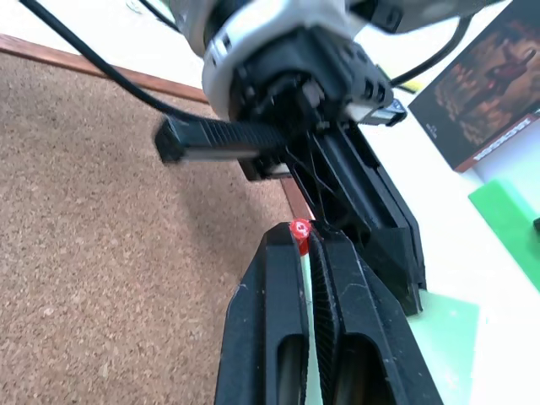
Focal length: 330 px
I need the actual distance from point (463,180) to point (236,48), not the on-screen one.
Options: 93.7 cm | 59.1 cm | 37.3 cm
59.1 cm
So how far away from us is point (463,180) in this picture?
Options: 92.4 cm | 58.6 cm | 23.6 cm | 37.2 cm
58.6 cm
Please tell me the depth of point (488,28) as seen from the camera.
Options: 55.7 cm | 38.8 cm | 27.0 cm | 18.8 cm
55.7 cm
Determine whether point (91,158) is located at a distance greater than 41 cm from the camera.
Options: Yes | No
No
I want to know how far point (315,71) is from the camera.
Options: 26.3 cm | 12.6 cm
12.6 cm
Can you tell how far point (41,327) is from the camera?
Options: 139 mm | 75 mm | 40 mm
139 mm
